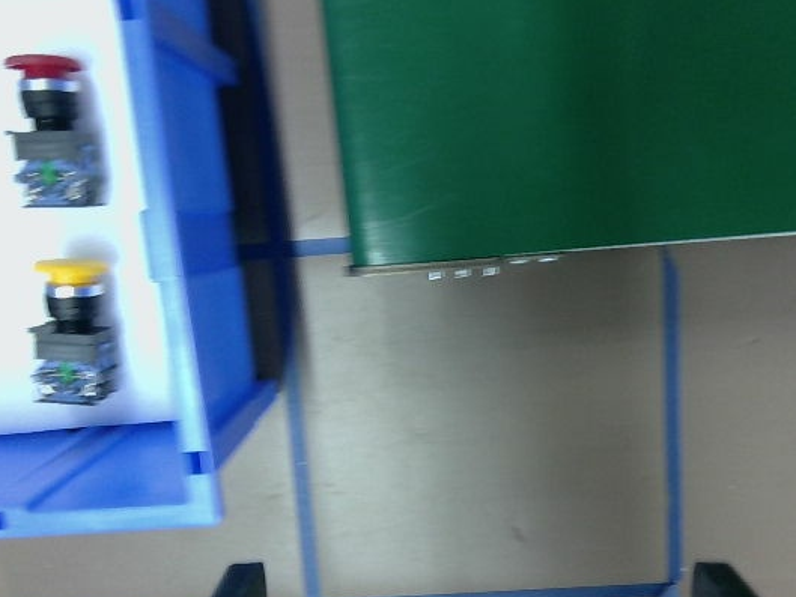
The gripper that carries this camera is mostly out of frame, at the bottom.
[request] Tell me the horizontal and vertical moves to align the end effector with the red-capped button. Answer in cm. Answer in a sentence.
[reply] Before approaching the red-capped button, the arm must first move 21.3 cm to the left and 16.6 cm up.
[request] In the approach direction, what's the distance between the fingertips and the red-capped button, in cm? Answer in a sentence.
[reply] For the fingertips to be even with the red-capped button, the arm must advance 21.0 cm.
